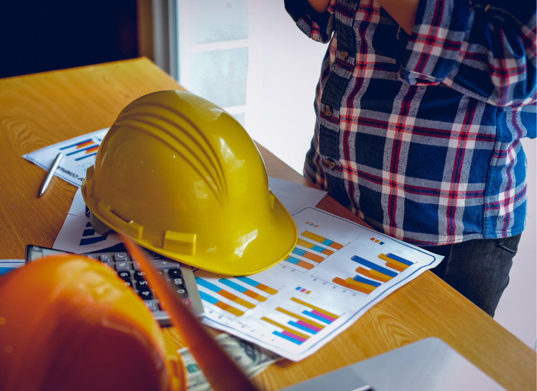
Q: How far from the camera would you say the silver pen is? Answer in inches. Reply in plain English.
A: Maybe 34.3 in.
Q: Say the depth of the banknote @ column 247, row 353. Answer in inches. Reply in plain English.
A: 23.3 in, roughly.
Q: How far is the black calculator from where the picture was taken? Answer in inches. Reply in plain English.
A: It's about 25.4 in away.
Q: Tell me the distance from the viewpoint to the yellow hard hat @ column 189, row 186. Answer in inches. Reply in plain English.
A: Around 26.4 in.
